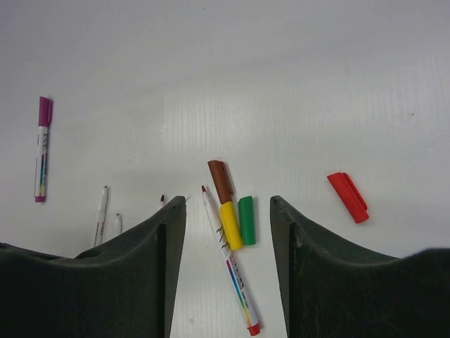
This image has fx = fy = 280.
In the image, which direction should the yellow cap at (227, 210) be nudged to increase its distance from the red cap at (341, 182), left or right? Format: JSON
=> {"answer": "left"}
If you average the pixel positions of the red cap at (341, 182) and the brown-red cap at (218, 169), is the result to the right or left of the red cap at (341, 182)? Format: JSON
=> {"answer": "left"}
